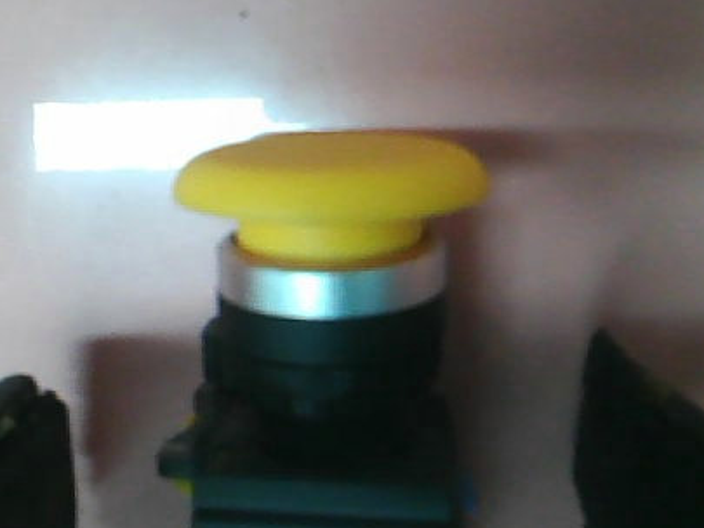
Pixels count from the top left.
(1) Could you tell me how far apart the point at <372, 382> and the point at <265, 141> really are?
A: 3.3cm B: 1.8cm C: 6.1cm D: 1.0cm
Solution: A
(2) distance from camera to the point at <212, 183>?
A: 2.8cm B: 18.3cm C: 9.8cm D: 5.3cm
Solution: C
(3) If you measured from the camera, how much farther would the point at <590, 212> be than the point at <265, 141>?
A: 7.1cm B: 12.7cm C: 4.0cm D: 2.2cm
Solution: D
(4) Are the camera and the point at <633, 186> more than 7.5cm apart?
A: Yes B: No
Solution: A
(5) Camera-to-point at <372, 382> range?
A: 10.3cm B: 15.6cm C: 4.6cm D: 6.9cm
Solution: A
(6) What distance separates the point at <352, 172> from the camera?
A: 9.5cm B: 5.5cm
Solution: A
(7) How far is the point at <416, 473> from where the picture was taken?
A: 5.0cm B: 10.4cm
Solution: B
